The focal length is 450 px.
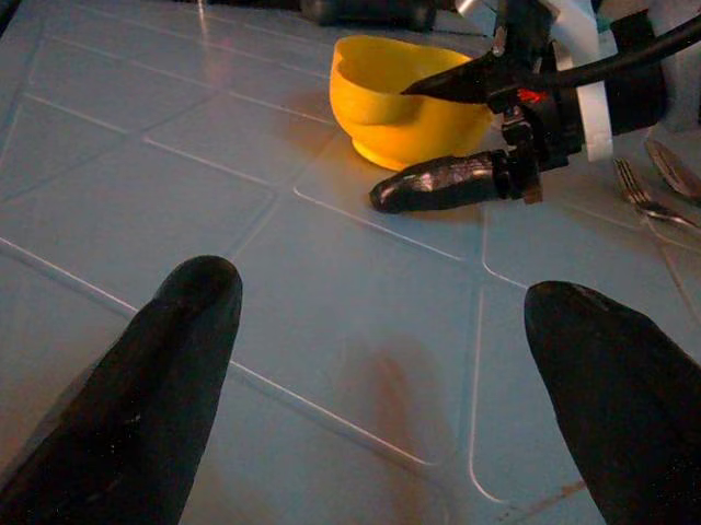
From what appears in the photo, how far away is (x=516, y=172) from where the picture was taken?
20.5cm

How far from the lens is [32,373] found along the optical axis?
12.8 cm

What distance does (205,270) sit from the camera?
0.087 meters

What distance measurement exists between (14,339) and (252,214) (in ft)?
0.343

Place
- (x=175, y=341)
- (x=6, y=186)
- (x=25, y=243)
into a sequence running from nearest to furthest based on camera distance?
(x=175, y=341), (x=25, y=243), (x=6, y=186)

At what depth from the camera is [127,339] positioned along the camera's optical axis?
6.8cm

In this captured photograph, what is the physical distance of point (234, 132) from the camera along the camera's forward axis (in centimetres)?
28.1

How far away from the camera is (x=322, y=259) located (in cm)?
19.1

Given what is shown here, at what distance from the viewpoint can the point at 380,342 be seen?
0.516 feet

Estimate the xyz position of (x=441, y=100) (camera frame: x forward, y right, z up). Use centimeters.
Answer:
(22.8, 4.6, 8.2)

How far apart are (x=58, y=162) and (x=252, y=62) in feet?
0.749

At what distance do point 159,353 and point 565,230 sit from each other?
22.9 centimetres

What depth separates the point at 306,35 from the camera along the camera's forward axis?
0.517 m

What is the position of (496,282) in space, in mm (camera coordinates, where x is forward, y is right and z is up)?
(195, 63, -10)

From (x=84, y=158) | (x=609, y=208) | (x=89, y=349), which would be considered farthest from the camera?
(x=609, y=208)

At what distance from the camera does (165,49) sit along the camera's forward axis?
401mm

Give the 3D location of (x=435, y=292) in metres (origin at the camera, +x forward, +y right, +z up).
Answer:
(0.184, 0.034, -0.013)

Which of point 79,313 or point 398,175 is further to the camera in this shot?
point 398,175

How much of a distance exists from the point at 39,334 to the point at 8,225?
68 millimetres

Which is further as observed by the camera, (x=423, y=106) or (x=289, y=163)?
(x=289, y=163)

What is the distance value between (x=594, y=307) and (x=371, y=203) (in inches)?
6.27
